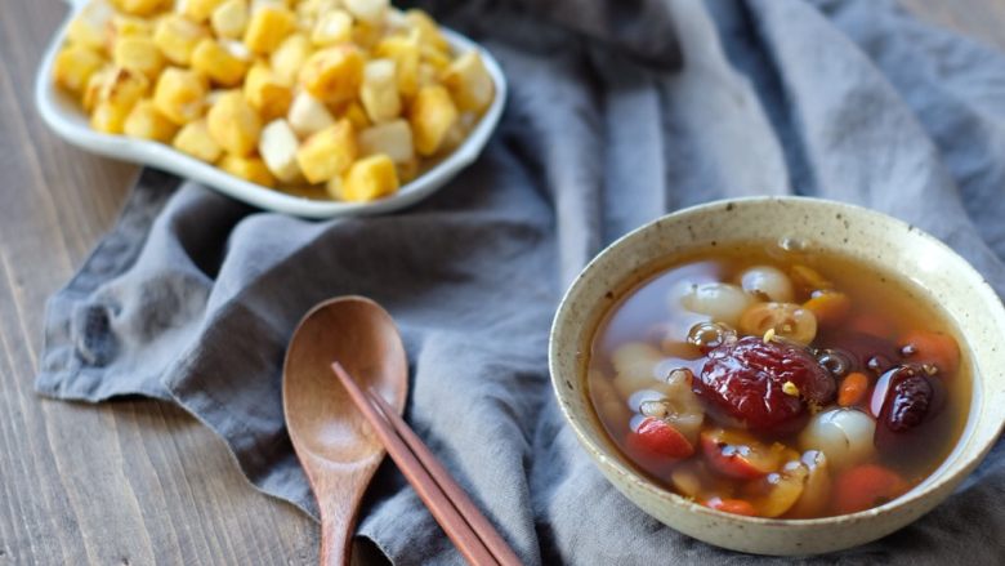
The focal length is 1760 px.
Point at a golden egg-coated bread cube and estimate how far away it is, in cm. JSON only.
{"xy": [432, 117], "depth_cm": 54.4}
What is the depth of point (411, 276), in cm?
53.4
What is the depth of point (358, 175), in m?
0.531
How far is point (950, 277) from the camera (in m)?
0.443
